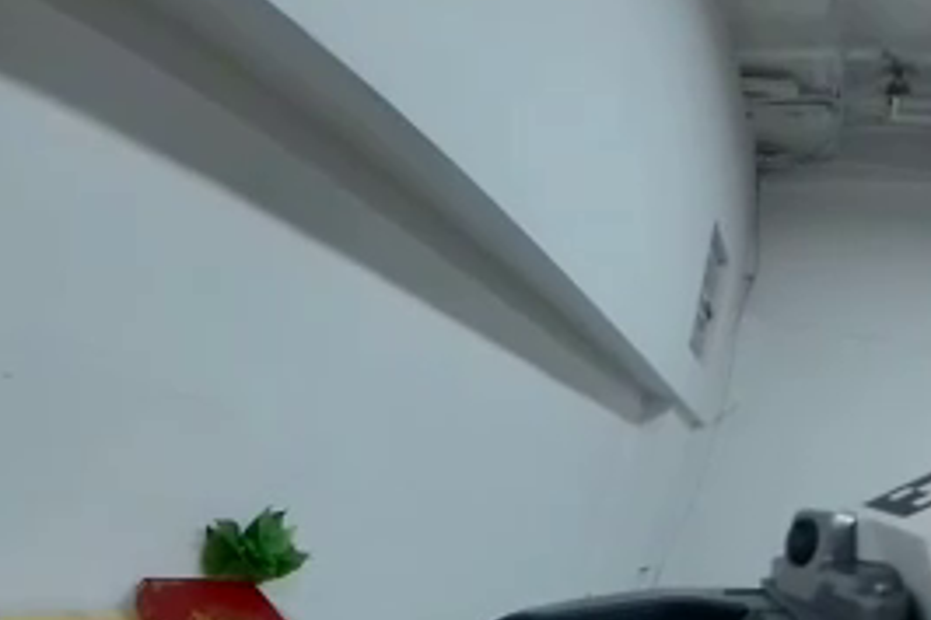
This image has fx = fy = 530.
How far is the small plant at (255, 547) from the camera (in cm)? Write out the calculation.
Real size: about 14.2 cm
Endpoints: (204, 559), (293, 539)
Size in the image = sqrt((293 - 204)^2 + (559 - 539)^2) = 91 px
Depth = focal length * real size / size in the image = 530 * 14.2 / 91 = 82.7 cm
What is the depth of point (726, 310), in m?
2.457
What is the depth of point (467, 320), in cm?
111.7
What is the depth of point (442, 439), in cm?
114.3
